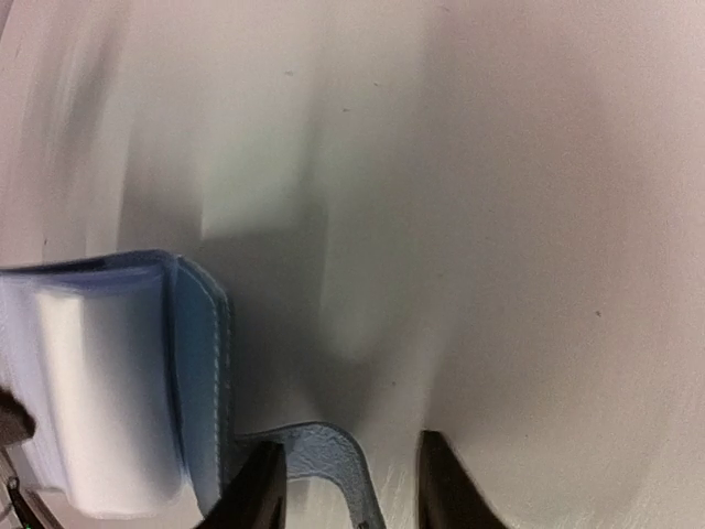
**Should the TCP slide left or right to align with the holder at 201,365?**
left

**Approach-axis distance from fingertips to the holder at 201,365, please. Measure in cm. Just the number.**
2.1

